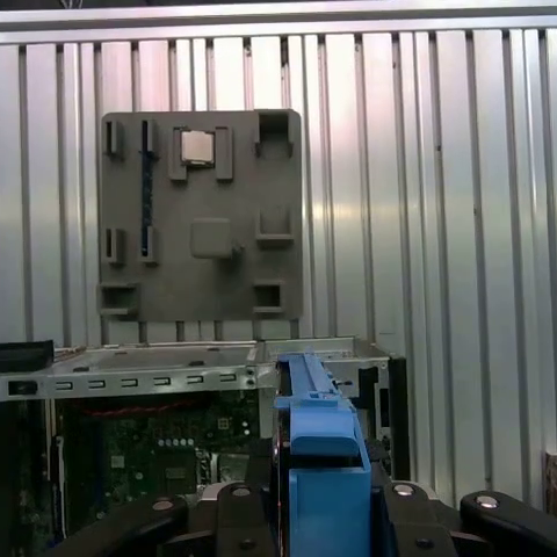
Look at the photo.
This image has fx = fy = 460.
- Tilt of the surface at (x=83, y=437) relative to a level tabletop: 89°
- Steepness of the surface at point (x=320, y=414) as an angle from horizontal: 79°
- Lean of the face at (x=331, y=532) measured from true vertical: 79°
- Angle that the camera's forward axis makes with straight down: 2°
